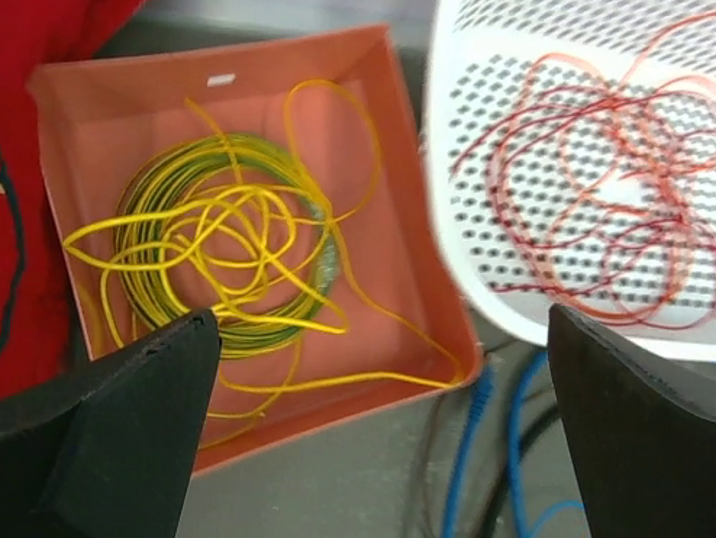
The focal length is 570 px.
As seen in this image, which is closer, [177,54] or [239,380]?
[177,54]

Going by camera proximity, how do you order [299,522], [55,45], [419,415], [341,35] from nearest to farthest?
[55,45]
[341,35]
[299,522]
[419,415]

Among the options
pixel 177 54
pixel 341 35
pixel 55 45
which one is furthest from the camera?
pixel 341 35

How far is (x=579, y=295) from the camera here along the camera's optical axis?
0.381 m

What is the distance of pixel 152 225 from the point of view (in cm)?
30.9

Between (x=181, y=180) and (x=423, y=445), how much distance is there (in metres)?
0.211

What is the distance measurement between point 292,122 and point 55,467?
0.296m

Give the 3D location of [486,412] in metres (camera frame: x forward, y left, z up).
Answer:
(0.358, -0.081, -0.090)

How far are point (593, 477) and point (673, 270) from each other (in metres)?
0.342

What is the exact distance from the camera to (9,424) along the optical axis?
7.6cm

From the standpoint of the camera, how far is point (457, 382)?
29.5cm

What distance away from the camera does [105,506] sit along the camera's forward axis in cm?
9.2

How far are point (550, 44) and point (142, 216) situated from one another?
0.986ft

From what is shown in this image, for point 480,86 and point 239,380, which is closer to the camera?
point 239,380

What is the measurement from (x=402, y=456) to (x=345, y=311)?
9.3cm

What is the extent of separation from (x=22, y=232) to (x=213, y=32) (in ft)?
0.652

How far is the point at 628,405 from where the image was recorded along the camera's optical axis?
9.9 cm

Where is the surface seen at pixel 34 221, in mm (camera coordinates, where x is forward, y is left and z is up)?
(238, 135, 20)

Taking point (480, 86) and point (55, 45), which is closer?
point (55, 45)

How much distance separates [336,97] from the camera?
1.180 ft

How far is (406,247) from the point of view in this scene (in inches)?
13.88

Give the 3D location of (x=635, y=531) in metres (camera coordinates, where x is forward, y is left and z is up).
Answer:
(0.097, -0.048, -0.045)

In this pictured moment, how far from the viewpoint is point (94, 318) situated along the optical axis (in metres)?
0.272
